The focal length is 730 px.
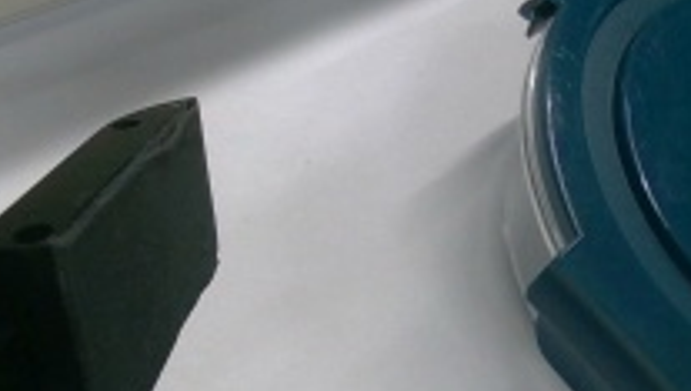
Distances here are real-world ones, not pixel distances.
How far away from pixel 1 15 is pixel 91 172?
15.7 centimetres

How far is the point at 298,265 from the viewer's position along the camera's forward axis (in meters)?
0.20

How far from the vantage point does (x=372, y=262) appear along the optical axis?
0.21 m

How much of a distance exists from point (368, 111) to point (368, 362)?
0.264ft

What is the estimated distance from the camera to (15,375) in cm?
7.6

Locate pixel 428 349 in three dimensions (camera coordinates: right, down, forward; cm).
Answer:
(2.3, 4.2, 20.0)

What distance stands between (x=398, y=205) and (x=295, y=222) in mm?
32

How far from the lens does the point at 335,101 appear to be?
233mm

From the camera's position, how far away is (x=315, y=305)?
7.89 inches

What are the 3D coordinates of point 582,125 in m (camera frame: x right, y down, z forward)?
(0.053, -0.016, 0.157)

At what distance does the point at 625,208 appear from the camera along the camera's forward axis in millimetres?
150

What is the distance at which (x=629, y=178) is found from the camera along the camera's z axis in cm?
15.3

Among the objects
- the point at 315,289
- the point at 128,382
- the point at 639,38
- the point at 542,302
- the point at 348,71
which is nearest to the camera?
the point at 128,382

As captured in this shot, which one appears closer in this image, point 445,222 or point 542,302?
point 542,302

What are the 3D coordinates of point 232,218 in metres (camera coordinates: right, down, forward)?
(-0.031, 0.006, 0.208)

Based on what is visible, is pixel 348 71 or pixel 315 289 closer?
pixel 315 289

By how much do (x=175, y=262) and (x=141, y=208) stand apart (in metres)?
0.01

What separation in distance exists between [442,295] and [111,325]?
5.47 inches

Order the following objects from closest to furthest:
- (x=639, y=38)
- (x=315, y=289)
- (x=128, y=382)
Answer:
1. (x=128, y=382)
2. (x=639, y=38)
3. (x=315, y=289)

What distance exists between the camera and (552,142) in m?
0.15

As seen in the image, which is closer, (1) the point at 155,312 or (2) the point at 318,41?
(1) the point at 155,312

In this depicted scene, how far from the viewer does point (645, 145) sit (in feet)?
0.51

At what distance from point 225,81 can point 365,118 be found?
0.04 meters
